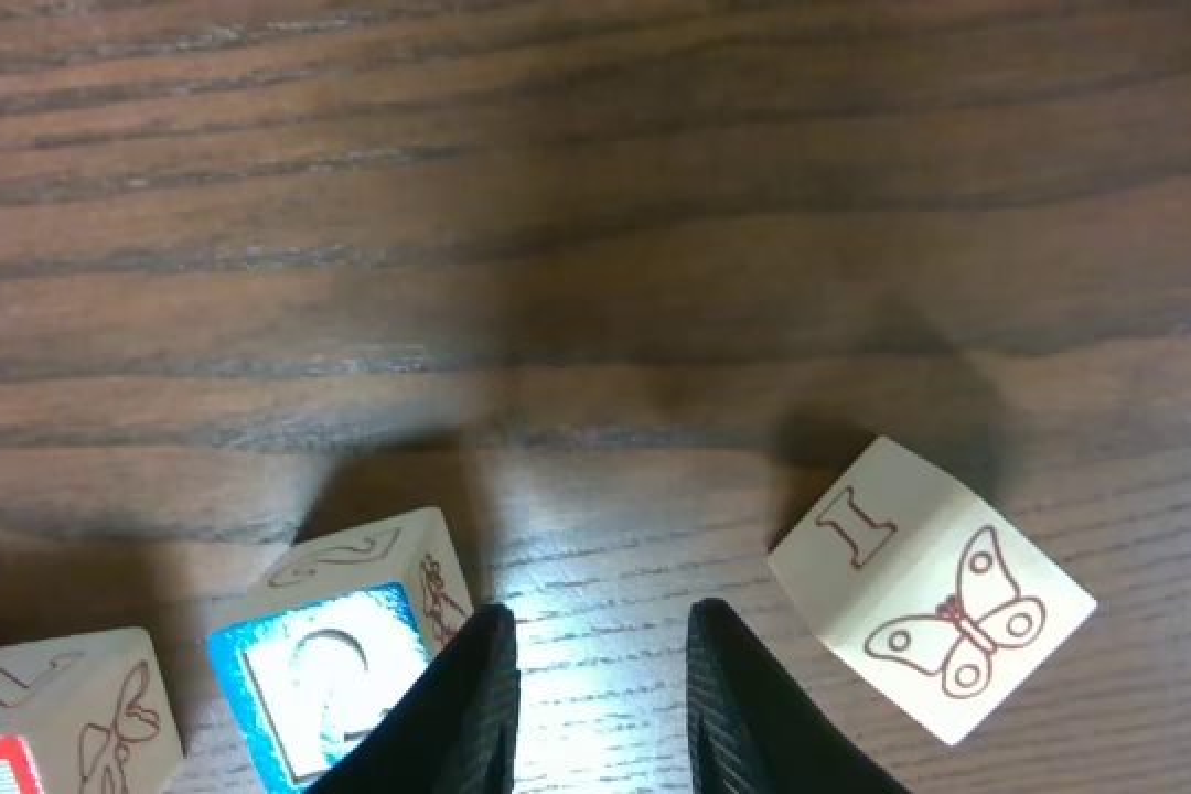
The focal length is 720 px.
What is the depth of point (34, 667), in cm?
11.9
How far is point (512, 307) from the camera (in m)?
0.121
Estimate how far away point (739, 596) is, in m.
0.132
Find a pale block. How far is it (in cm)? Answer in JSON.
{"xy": [49, 720], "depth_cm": 10.5}
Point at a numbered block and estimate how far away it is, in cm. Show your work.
Position in the image: (940, 605)
Edges: (854, 667), (995, 512)
Size in the image = √((995 - 854)² + (667 - 512)²) = 210 px
Real size ≈ 2.9 cm
Depth = focal length × real size / size in the image = 720 × 2.9 / 210 = 9.9 cm
